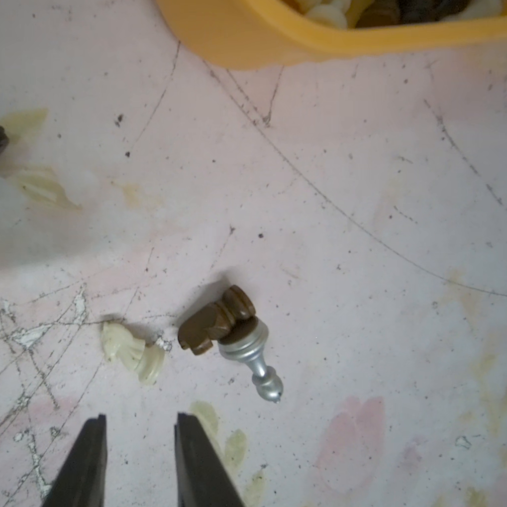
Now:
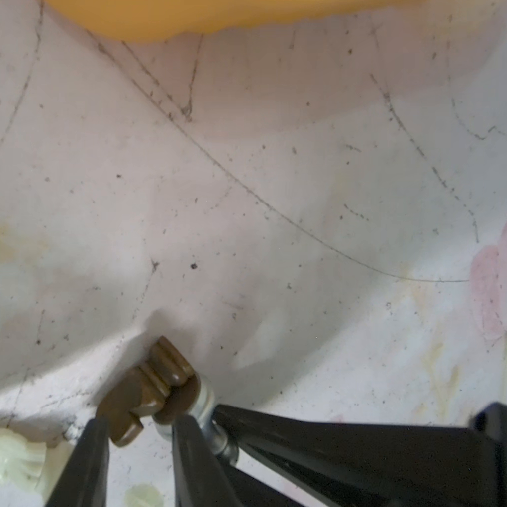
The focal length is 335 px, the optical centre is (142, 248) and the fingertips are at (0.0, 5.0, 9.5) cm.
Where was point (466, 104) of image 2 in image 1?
out of view
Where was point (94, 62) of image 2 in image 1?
[206, 83]
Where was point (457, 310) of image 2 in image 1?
out of view
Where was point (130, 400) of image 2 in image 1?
[206, 322]
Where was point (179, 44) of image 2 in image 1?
[266, 72]
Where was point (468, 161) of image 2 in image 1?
out of view
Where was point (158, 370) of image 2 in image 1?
[230, 306]
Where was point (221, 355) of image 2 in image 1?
[275, 312]
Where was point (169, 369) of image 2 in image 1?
[238, 307]
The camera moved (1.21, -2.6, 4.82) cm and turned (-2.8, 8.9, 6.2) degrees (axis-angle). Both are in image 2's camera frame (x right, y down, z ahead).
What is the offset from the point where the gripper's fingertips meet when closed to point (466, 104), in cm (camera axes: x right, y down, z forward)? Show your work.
In image 1: out of view, so can't triangulate
Depth ≈ 18.3 cm
Right of the camera ≈ 17.8 cm
Down from the camera ≈ -7.4 cm
From the fingertips = (right, down, depth) - fingertips = (17.8, -7.4, 18.3) - (0.0, 5.0, 9.5) = (17.8, -12.4, 8.8) cm
Would closing now pinch that exact spot? no
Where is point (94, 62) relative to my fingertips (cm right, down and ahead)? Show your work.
In image 1: (206, 83)
Lens distortion: small
Corrected for the turn = (206, 83) rotated by (2.8, -8.9, -6.2) degrees = (135, 61)
Disparity in x = 135 - 94 = 41 px
Pixels from centre = 135 - 142 = -7 px
Depth = (focal length · move right - pixels from centre · move ahead) / disparity = (335 · 1.21 - (-7) · 4.82) / 41 = (405.35 - (-33.74)) / 41 = 439.09 / 41 = 10.7 cm
Right of the camera ≈ -1.5 cm
Down from the camera ≈ -5.6 cm
From the fingertips = (right, down, depth) - fingertips = (-1.5, -5.6, 10.7) - (0.0, 5.0, 9.5) = (-1.5, -10.6, 1.2) cm
Would closing now pinch that exact spot? no
